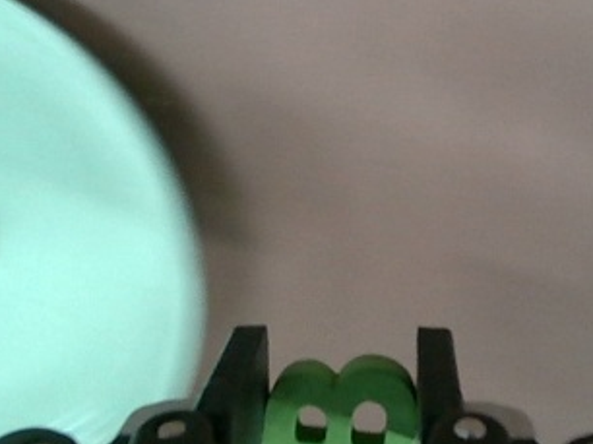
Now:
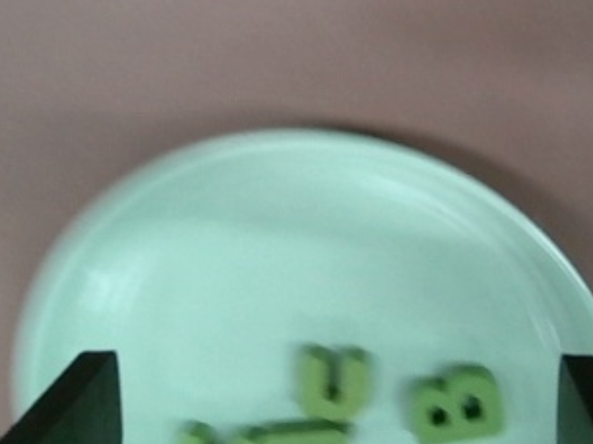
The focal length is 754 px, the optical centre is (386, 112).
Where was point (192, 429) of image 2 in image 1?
out of view
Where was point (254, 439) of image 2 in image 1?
out of view
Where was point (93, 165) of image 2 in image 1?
out of view
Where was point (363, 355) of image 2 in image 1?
out of view
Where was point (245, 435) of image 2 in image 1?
out of view
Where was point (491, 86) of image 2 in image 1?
out of view
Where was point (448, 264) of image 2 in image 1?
[59, 128]
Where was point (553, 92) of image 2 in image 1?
out of view
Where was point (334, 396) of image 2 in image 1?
out of view
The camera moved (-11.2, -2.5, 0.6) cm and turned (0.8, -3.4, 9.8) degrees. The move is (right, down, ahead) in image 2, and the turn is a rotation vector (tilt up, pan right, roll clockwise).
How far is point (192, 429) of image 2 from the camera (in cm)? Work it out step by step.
Same point in image 1: out of view, so can't triangulate
Depth by eye ≈ 27.0 cm
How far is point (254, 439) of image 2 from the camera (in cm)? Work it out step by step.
Same point in image 1: out of view, so can't triangulate
Depth by eye ≈ 26.7 cm
